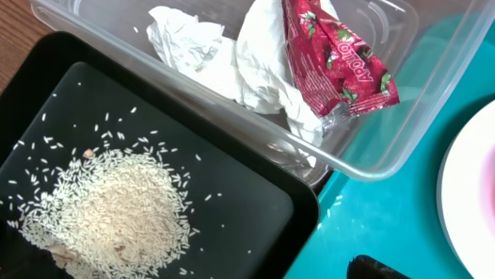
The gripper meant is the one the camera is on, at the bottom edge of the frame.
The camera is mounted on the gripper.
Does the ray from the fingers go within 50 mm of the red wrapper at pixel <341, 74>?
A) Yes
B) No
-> B)
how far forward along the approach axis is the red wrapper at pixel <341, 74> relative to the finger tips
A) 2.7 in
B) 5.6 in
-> B)
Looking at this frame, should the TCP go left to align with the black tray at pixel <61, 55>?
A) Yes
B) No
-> A)
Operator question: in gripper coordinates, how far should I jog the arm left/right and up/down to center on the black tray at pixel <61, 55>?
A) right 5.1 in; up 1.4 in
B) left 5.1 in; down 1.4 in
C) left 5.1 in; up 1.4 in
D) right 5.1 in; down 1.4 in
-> C)
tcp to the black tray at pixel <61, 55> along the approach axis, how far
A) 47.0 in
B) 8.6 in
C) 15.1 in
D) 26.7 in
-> B)
